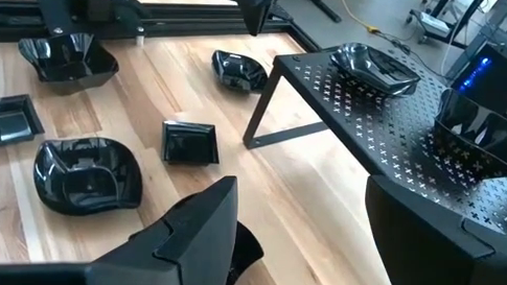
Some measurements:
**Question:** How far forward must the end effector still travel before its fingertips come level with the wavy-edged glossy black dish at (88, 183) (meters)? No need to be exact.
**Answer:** I'd say 0.19 m.

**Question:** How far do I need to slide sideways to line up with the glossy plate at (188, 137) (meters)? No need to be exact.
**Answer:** About 0.11 m left, I think.

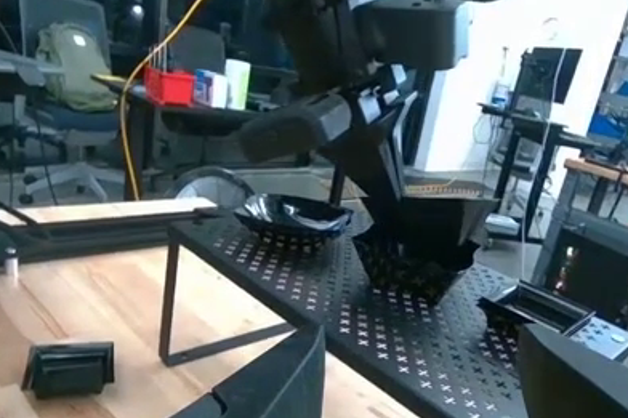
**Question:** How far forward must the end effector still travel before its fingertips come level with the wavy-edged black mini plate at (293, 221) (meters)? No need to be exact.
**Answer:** I'd say 0.32 m.

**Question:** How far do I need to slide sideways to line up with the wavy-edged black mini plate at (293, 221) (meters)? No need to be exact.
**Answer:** About 0.08 m left, I think.

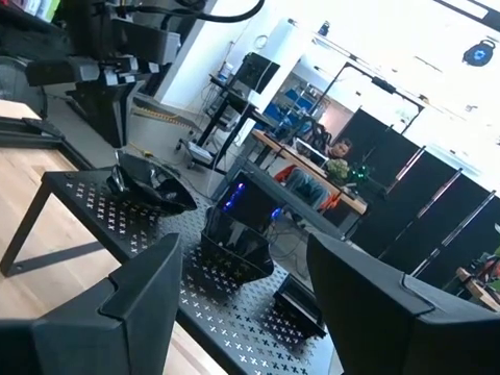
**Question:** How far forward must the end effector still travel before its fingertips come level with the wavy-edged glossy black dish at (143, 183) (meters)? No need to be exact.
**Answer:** I'd say 0.25 m.

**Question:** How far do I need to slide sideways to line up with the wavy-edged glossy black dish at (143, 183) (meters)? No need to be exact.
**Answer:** About 0.09 m left, I think.

